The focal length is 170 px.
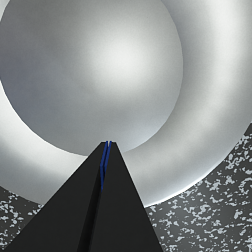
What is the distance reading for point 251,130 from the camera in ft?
0.434

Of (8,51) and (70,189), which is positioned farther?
(8,51)

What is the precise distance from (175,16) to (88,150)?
0.109 m

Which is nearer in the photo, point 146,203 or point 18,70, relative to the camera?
point 18,70

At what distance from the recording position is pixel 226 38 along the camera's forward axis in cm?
9.8

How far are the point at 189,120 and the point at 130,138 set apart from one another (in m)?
0.045

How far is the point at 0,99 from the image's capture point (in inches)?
4.67

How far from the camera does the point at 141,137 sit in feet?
0.428

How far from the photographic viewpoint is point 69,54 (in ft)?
0.357

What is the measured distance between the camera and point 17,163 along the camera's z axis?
130mm

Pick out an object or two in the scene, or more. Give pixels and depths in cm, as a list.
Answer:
- plate (108, 87): 11.6 cm

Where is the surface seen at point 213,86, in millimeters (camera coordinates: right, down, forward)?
(56, -25, 109)

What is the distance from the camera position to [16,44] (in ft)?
0.350

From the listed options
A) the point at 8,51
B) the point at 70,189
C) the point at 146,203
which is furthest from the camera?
the point at 146,203

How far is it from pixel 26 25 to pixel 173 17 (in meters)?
0.089

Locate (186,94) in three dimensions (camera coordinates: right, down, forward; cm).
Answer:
(4.2, -2.2, 11.6)

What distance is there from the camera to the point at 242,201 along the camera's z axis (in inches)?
6.28

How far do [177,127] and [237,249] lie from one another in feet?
0.563
